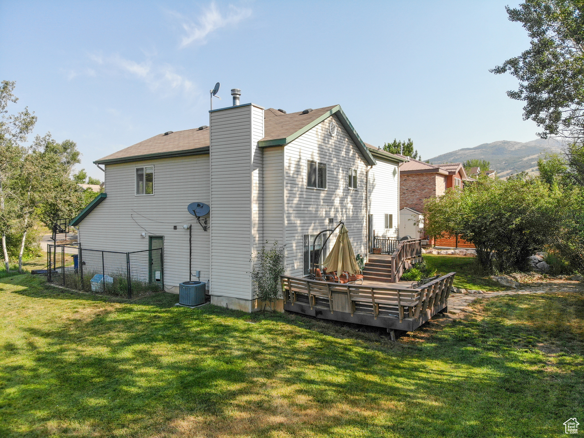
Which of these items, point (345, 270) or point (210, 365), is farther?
point (345, 270)

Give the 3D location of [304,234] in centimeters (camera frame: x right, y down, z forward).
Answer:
(50, 62, 1297)

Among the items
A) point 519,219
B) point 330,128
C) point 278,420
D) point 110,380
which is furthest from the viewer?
point 519,219

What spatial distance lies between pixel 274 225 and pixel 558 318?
1080cm

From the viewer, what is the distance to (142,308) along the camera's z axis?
12.4m

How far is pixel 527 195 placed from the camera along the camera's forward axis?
695 inches

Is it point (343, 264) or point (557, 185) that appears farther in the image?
point (557, 185)

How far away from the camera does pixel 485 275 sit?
61.7 feet

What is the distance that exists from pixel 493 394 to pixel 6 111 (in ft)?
95.6

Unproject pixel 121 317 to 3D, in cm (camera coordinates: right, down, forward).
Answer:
(-585, 338, 1137)

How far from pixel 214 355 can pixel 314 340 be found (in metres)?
2.91

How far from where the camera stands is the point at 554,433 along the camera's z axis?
578 centimetres

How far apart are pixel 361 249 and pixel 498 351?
8355mm

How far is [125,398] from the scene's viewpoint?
21.5 feet

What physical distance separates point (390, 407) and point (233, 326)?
5.47m

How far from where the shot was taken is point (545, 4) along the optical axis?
15.3 m

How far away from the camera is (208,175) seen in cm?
1360

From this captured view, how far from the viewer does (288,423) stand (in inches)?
232

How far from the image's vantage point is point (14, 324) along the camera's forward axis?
441 inches

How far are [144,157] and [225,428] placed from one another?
12712mm

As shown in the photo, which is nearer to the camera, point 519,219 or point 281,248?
point 281,248

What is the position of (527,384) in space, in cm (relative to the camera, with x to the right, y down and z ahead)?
(535, 375, 750)

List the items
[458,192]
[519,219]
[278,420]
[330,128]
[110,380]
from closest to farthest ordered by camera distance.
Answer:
[278,420], [110,380], [330,128], [519,219], [458,192]
